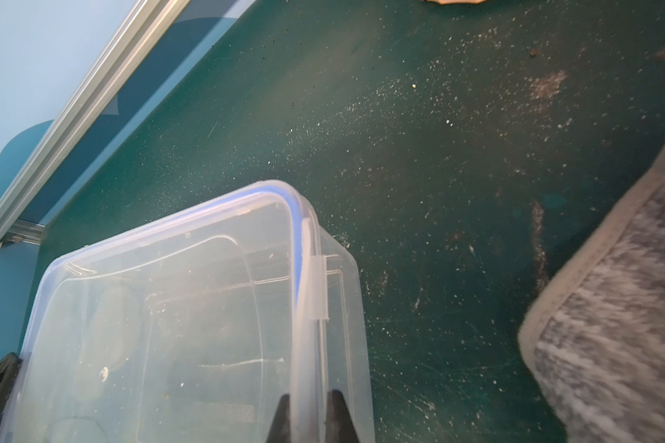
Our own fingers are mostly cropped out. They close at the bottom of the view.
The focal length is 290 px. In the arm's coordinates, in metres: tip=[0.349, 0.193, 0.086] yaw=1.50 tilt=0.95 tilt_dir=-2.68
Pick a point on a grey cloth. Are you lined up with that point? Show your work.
Grey cloth: at (628, 317)
Going straight down, the gripper lands at: (389, 389)
Gap right in the picture ~ 0.091 m
Gap up in the picture ~ 0.029 m
Picture right, in the arm's axes = (cos(yaw), sin(yaw)) = (cos(1.50), sin(1.50)) = (0.071, 0.997)
Picture up, in the arm's axes = (-sin(yaw), cos(yaw)) = (-0.997, 0.071)
Move = gap right * picture right + gap up * picture up = 0.091 * (0.071, 0.997) + 0.029 * (-0.997, 0.071) = (-0.022, 0.093) m
Target = tip + move = (0.349, 0.193) + (-0.022, 0.093) = (0.327, 0.286) m
Distance to move = sqrt((-0.022)**2 + 0.093**2) = 0.096 m
Lined up (within 0.02 m)? 0.096 >= 0.02, so no
